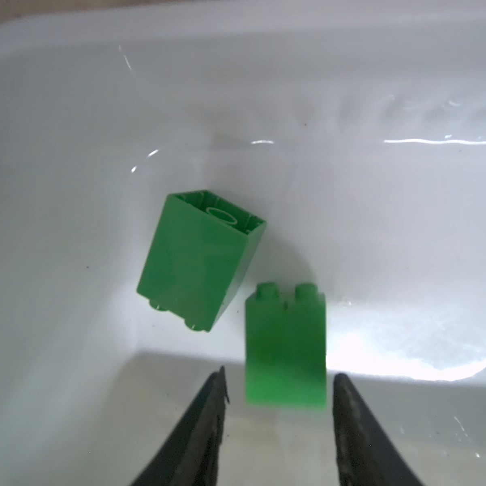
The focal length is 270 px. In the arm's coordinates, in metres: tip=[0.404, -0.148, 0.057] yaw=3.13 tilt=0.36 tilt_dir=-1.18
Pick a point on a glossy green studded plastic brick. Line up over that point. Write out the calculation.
Glossy green studded plastic brick: pixel (285, 349)
Spot straight below the gripper: (285, 357)
Error right in the picture: about 0.000 m
Error up in the picture: about 0.003 m
Picture right, in the arm's axes = (cos(yaw), sin(yaw)) = (cos(3.13), sin(3.13)) = (-1.000, 0.012)
Picture up, in the arm's axes = (-sin(yaw), cos(yaw)) = (-0.012, -1.000)
Move = error right * picture right + error up * picture up = 0.000 * (-1.000, 0.012) + 0.003 * (-0.012, -1.000) = (0.000, -0.003) m
New position = tip + move = (0.404, -0.148) + (0.000, -0.003) = (0.404, -0.151) m
Distance to move = sqrt(0.000^2 + (-0.003)^2) = 0.003 m
Lined up before the move (within 0.02 m)? 0.003 < 0.02, so yes
